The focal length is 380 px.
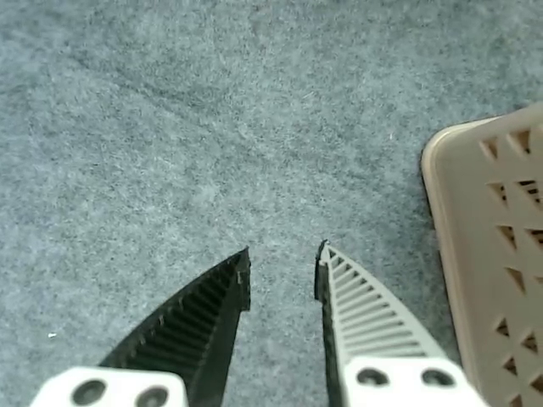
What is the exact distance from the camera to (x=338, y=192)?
7.07 inches

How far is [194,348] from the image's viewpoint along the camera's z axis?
91 millimetres

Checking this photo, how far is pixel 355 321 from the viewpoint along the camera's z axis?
0.305 feet

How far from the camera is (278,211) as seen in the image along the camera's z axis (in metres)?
0.18

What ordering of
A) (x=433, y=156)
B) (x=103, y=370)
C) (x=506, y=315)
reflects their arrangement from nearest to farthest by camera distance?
(x=103, y=370) → (x=506, y=315) → (x=433, y=156)

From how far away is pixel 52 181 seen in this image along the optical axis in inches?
6.91

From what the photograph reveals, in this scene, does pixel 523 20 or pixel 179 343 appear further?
pixel 523 20

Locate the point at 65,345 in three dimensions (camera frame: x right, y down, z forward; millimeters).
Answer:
(-93, 65, 175)

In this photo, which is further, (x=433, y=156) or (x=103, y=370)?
(x=433, y=156)

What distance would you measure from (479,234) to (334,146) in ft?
0.23

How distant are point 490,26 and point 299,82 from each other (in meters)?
0.10

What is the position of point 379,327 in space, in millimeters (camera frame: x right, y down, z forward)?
(26, 29, 90)

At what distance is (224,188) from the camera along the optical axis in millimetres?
178

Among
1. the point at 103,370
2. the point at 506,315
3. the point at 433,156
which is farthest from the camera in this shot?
the point at 433,156

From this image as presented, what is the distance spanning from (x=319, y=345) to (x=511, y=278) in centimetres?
8.7

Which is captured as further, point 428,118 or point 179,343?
point 428,118

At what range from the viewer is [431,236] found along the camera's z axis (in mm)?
181

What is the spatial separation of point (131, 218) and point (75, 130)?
48 mm

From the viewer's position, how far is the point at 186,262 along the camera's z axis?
17.8cm

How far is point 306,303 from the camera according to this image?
0.18m

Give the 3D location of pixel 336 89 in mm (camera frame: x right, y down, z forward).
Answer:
(31, -53, 179)

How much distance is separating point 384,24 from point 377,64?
19 mm

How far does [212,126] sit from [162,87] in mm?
29
